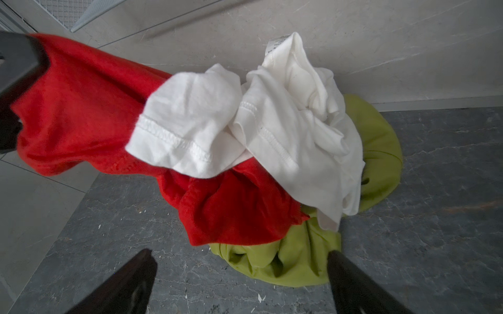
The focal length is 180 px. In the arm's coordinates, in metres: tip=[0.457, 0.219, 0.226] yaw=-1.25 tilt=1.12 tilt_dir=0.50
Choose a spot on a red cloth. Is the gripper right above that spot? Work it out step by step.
Red cloth: pixel (79, 110)
Spot straight below the gripper: (283, 276)
Gap right in the image ~ -0.088 m
Gap up in the image ~ 0.077 m
Image right, in the arm's axes = (cos(yaw), sin(yaw)) = (cos(-1.25), sin(-1.25)) = (0.315, -0.949)
Image up, in the arm's axes = (-sin(yaw), cos(yaw)) = (0.949, 0.315)
Move = gap right * image right + gap up * image up = -0.088 * (0.315, -0.949) + 0.077 * (0.949, 0.315) = (0.045, 0.108) m
New position = tip + move = (0.457, 0.219) + (0.045, 0.108) = (0.502, 0.327) m
Length of the move = sqrt(0.045**2 + 0.108**2) = 0.117 m
Lined up (within 0.02 m)? 0.117 >= 0.02, so no
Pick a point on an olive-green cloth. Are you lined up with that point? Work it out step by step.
Olive-green cloth: pixel (289, 262)
Spot straight below the gripper: (283, 276)
Gap right in the image ~ 0.009 m
Gap up in the image ~ 0.015 m
Image right, in the arm's axes = (cos(yaw), sin(yaw)) = (cos(-1.25), sin(-1.25)) = (0.315, -0.949)
Image up, in the arm's axes = (-sin(yaw), cos(yaw)) = (0.949, 0.315)
Move = gap right * image right + gap up * image up = 0.009 * (0.315, -0.949) + 0.015 * (0.949, 0.315) = (0.017, -0.004) m
New position = tip + move = (0.457, 0.219) + (0.017, -0.004) = (0.474, 0.215) m
Length of the move = sqrt(0.017**2 + (-0.004)**2) = 0.017 m
Lined up (within 0.02 m)? 0.017 < 0.02, so yes
